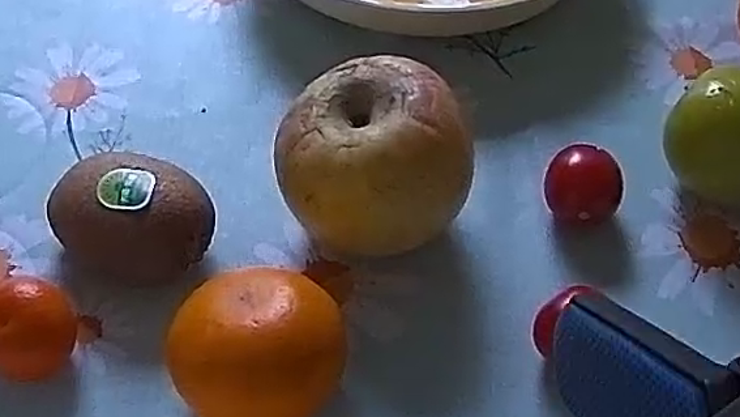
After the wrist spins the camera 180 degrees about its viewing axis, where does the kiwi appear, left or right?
right
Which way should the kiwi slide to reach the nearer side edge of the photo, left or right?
left
